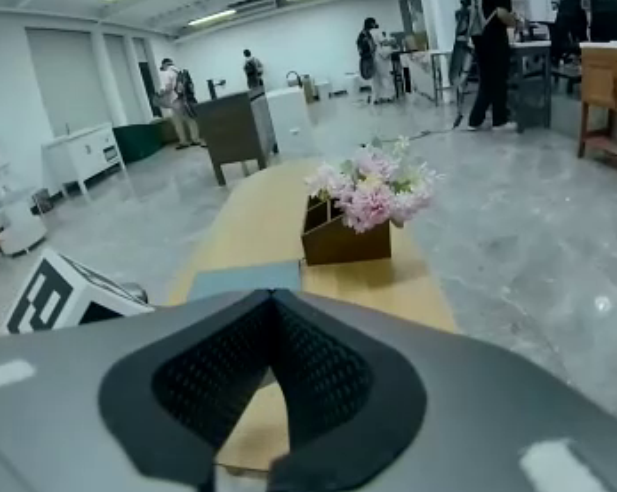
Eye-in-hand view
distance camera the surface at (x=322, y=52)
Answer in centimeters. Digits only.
391.7
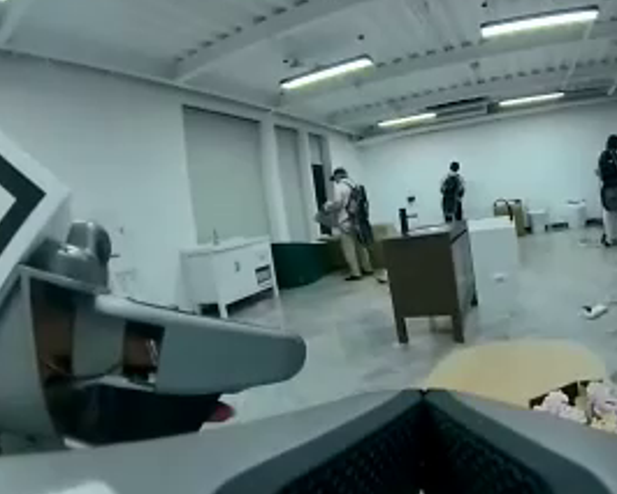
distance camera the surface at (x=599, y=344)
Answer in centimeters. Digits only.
146.9
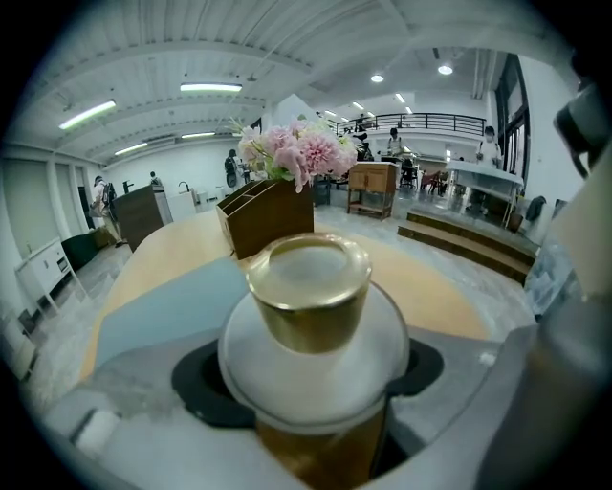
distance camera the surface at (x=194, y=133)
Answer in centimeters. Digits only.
309.9
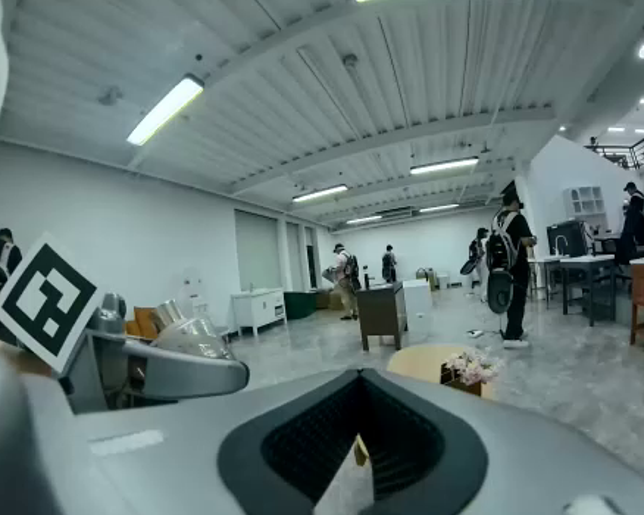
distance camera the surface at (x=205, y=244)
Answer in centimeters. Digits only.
382.2
